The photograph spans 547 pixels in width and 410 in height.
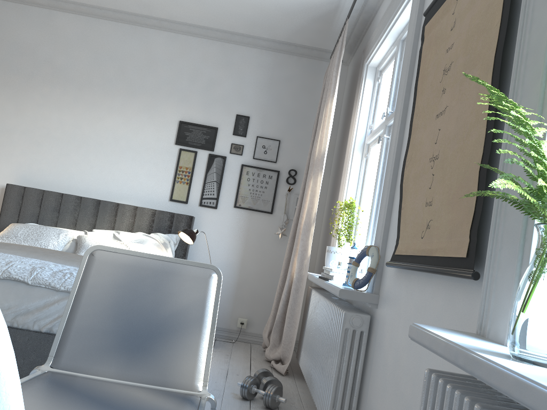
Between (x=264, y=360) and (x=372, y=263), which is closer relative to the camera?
(x=372, y=263)

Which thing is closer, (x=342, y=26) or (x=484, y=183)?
(x=484, y=183)

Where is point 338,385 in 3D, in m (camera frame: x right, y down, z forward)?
(0.30, 0.80, 2.21)

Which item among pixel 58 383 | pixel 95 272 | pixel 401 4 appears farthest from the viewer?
pixel 401 4

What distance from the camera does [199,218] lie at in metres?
4.42

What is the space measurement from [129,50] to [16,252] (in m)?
2.39

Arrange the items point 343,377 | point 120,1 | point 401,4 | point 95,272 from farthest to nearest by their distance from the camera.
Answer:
point 120,1 → point 401,4 → point 343,377 → point 95,272

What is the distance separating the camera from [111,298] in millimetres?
1381

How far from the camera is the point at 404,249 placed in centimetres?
184

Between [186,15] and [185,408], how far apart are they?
389cm

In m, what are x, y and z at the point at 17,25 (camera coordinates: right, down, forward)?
(-2.41, -1.78, 4.46)

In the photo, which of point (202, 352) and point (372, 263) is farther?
point (372, 263)

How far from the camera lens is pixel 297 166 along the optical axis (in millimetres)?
4492

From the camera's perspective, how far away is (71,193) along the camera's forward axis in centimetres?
438

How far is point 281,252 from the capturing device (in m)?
4.43

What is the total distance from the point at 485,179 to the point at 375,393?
112 cm

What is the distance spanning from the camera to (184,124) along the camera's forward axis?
4.46 meters

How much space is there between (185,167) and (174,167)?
11 centimetres

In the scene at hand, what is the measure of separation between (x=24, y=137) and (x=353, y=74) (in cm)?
307

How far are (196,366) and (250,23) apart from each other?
3580mm

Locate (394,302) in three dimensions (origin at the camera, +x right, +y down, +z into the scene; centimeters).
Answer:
(50, 37, 195)

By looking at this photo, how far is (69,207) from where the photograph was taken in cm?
420

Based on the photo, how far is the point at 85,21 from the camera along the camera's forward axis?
450 centimetres
